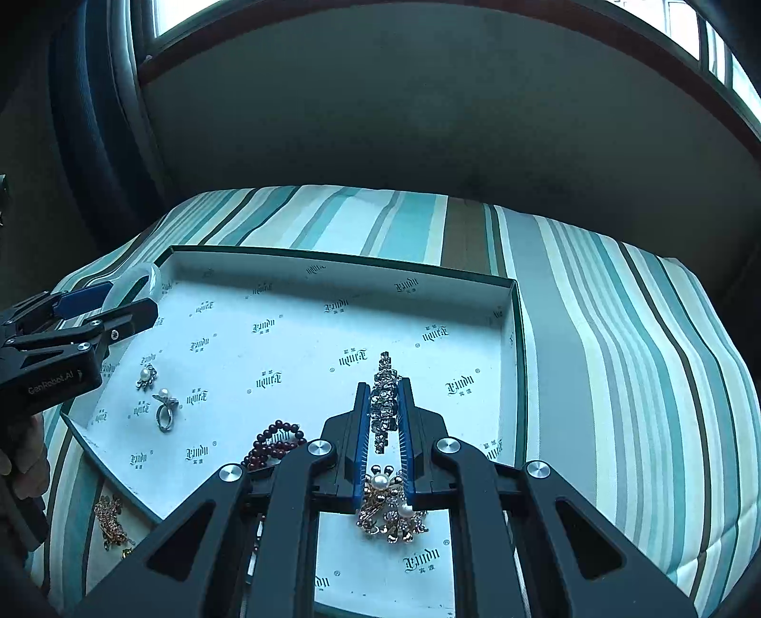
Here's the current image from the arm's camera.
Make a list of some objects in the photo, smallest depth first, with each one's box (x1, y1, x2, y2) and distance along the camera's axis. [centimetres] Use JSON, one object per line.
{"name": "dark red bead bracelet", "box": [241, 420, 307, 472], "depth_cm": 15.0}
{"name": "silver pearl ring", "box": [152, 388, 179, 433], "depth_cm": 15.9}
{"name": "white shallow box", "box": [62, 247, 527, 617], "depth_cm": 20.3}

